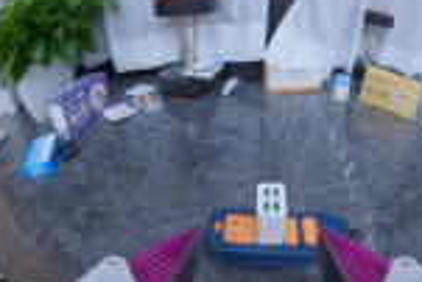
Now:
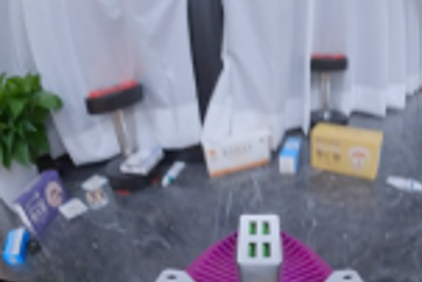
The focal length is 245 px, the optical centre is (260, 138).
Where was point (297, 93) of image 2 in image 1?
[348, 38]
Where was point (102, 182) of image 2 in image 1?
[150, 90]
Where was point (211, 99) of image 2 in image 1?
[280, 22]
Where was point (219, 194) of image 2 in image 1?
[282, 107]
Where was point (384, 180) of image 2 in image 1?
[419, 123]
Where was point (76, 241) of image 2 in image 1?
[129, 141]
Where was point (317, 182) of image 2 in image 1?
[366, 112]
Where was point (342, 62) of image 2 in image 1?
[390, 21]
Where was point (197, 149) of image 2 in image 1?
[258, 66]
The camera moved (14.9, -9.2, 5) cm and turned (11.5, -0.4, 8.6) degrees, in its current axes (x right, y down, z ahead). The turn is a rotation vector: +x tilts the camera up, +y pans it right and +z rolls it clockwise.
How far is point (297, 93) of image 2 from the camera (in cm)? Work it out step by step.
In image 1: (348, 38)
Lens distortion: too large to triangulate
Depth ≈ 75.7 cm
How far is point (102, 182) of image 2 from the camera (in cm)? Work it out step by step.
In image 1: (150, 90)
Lens distortion: too large to triangulate
Depth ≈ 61.1 cm
